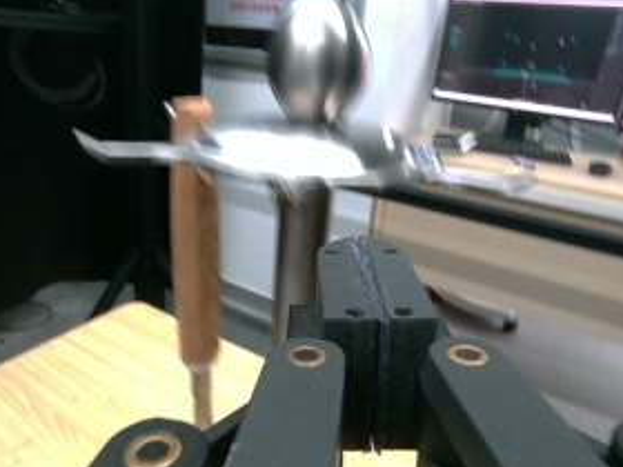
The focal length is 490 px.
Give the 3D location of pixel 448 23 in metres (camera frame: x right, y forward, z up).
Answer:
(0.462, 1.643, 0.709)

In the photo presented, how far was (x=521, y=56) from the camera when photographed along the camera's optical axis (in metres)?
1.56

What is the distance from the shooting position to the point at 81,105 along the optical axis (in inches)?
59.97

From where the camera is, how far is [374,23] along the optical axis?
4.547 ft

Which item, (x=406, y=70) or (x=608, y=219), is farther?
(x=406, y=70)

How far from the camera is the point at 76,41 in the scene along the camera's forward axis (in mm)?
1471

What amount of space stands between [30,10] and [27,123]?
0.31m

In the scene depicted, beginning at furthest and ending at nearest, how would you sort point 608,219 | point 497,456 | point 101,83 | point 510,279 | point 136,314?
1. point 101,83
2. point 510,279
3. point 608,219
4. point 136,314
5. point 497,456

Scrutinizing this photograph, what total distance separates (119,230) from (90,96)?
519mm

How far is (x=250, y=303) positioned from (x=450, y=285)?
857 mm

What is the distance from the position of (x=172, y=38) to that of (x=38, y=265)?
86.6cm

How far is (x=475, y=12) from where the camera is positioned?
1.59 metres

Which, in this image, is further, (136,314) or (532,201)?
(532,201)

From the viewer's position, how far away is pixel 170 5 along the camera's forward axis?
1.48 m

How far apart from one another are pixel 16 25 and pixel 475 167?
49.72 inches

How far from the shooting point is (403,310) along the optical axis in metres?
0.08

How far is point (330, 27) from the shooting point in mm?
137

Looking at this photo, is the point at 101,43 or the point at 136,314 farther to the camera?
the point at 101,43

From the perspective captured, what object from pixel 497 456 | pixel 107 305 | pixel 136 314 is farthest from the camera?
pixel 107 305

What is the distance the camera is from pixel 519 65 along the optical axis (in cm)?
156.7

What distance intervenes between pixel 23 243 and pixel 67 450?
1244 mm

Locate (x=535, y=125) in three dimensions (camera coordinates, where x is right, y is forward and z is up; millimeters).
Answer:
(799, 1727, 385)

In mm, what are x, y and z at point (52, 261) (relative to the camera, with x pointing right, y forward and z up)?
(-887, 1652, -96)
